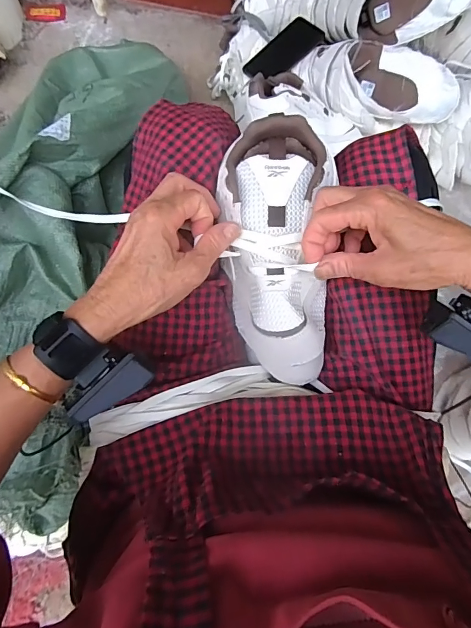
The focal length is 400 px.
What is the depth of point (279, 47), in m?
0.784
